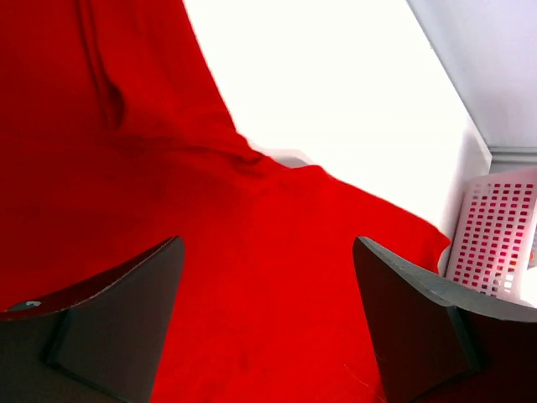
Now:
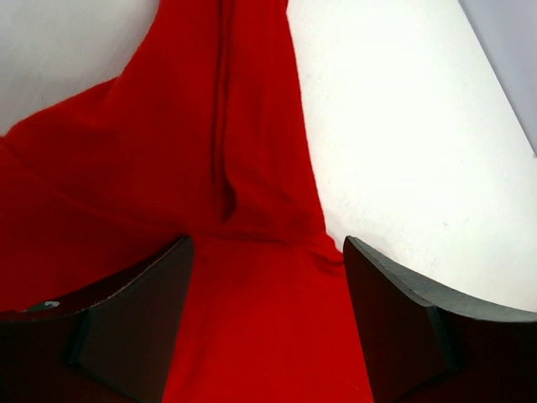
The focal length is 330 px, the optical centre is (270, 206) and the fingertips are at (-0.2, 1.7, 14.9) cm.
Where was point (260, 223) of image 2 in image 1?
[159, 127]
